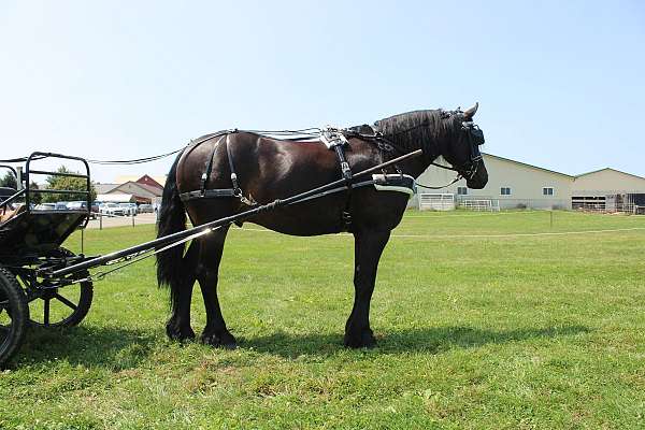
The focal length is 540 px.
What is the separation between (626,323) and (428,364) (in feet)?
9.94

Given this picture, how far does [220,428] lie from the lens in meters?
3.63

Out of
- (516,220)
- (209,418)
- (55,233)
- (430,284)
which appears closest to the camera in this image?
(209,418)

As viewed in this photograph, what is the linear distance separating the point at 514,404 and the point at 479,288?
541 cm

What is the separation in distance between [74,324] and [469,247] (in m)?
13.7

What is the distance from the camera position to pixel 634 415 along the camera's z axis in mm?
3773

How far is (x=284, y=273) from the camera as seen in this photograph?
11594 mm

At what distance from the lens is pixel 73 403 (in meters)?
4.10

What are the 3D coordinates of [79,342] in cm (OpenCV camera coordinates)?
(-254, 133, 566)

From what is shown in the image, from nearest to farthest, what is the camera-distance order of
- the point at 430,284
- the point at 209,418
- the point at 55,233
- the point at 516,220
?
the point at 209,418
the point at 55,233
the point at 430,284
the point at 516,220

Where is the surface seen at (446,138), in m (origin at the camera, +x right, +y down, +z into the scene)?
(1.40, -0.87, 6.14)

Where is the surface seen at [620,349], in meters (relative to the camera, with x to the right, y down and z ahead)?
(2.94, 1.33, 5.36)

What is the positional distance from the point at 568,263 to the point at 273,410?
10788 mm

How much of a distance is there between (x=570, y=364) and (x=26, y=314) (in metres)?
4.84

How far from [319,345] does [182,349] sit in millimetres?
1399

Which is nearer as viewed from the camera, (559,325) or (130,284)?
(559,325)

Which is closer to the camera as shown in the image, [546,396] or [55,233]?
[546,396]

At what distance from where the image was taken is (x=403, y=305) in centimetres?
779

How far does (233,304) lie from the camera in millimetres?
7996

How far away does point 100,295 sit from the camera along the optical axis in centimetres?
890

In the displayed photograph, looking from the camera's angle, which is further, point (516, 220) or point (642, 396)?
point (516, 220)

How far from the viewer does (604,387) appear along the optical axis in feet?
14.1

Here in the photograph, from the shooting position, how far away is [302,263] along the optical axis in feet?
44.6
